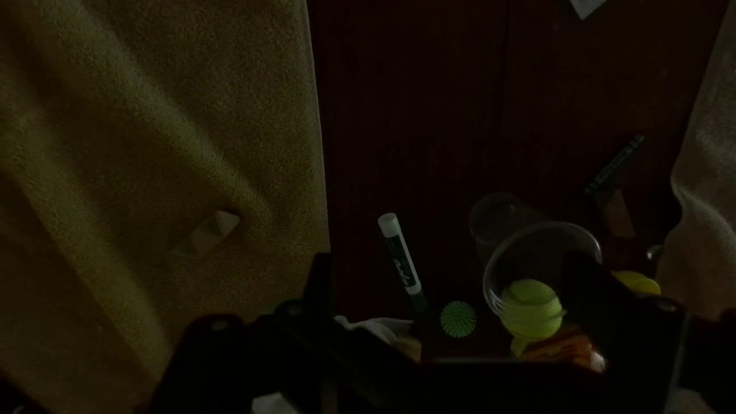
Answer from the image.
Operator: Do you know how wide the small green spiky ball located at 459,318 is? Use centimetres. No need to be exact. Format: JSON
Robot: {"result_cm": 4}
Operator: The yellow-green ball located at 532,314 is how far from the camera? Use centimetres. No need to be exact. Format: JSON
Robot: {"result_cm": 42}
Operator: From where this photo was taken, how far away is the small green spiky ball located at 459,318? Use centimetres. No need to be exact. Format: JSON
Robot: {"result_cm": 46}
